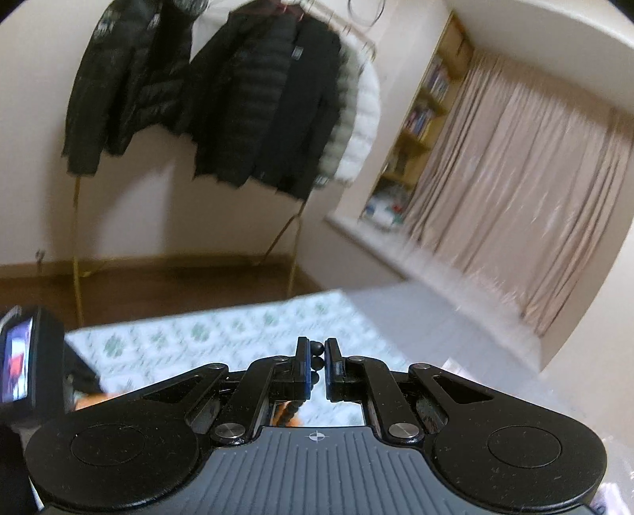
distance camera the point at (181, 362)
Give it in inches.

17.9 inches

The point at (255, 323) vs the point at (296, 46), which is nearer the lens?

the point at (255, 323)

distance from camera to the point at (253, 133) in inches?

31.7 inches

